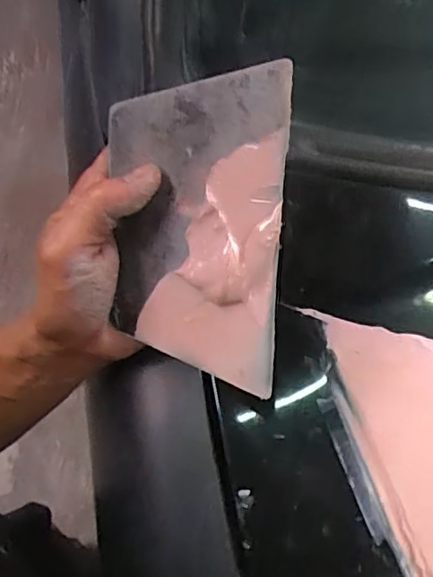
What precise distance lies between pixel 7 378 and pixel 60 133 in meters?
1.88

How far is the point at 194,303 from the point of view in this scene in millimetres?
269

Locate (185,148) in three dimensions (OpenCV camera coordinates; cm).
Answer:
(-1.4, -6.4, 25.9)

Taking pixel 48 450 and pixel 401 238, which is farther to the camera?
pixel 48 450

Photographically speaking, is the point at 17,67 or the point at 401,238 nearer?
the point at 401,238

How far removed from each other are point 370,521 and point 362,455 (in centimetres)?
3.1

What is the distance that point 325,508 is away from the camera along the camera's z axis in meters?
0.30

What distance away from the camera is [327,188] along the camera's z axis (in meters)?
0.35

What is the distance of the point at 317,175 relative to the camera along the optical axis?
34.6 centimetres

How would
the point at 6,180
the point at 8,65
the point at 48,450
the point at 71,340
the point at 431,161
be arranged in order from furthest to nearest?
1. the point at 8,65
2. the point at 6,180
3. the point at 48,450
4. the point at 431,161
5. the point at 71,340

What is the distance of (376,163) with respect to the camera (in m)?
0.34

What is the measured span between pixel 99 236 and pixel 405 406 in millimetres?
181

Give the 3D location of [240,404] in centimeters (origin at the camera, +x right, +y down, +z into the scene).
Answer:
(1.3, 6.2, 30.7)

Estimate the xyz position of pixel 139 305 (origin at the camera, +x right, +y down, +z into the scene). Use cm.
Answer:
(-3.9, 0.8, 28.8)

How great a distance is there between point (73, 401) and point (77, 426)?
60 mm

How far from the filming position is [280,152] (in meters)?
0.24

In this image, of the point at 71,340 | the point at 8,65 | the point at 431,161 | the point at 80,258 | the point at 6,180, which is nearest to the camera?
the point at 80,258

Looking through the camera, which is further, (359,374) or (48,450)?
(48,450)

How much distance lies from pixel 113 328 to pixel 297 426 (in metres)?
0.11

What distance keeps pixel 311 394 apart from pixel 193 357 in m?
0.07

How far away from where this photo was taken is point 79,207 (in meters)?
0.26

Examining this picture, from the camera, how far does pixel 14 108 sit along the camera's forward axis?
209.5cm

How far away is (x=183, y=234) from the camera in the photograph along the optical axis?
26.7cm
